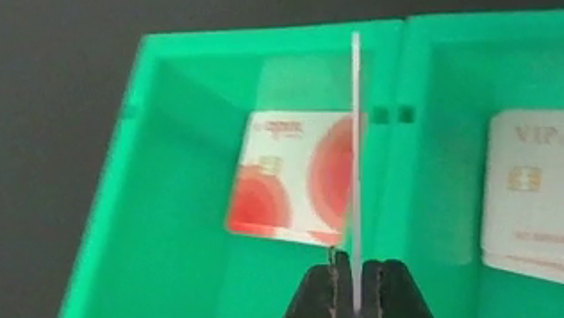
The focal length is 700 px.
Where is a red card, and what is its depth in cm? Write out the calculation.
Pixel: (290, 177)
Edge pixels: (285, 240), (300, 112)
Span in pixels = √((300 − 285)² + (240 − 112)²) = 129 px
Physical span ≈ 5.7 cm
Depth = focal length × physical span / span in pixels = 700 × 5.7 / 129 = 30.9 cm
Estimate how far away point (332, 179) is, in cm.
30.5
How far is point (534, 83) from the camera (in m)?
0.248
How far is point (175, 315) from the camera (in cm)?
29.4
